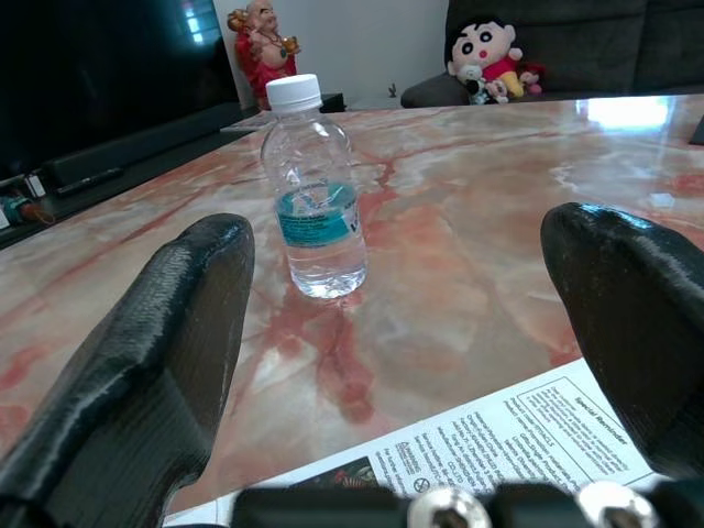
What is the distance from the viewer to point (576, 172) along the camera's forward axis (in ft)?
1.396

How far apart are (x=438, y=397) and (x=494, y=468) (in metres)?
0.042

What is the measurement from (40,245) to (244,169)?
25.5 centimetres

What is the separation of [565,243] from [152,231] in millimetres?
449

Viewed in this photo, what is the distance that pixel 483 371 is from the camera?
0.721 ft

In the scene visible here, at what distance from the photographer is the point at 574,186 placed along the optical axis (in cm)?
39.6

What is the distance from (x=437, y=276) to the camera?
0.988 feet

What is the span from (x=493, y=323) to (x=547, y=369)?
42 mm

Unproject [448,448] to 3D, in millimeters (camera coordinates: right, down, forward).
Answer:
(41, 80, 185)

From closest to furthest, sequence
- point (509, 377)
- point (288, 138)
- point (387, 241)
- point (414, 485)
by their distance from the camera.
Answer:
point (414, 485), point (509, 377), point (288, 138), point (387, 241)

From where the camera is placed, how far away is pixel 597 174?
41.3 cm

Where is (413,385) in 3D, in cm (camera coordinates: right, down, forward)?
(3.2, 6.3, 21.9)

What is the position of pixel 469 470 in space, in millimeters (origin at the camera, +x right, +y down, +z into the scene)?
(47, 84, 175)

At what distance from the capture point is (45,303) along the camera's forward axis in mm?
360

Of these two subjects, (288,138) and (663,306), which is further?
(288,138)

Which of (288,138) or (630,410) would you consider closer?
(630,410)

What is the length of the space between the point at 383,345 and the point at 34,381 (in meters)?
0.211

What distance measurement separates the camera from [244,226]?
0.095 meters

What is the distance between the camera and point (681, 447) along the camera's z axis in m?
0.064

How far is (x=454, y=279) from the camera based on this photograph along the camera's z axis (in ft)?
0.964

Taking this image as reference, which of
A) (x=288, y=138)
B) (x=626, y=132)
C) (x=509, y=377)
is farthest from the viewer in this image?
(x=626, y=132)

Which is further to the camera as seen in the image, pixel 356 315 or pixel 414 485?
pixel 356 315
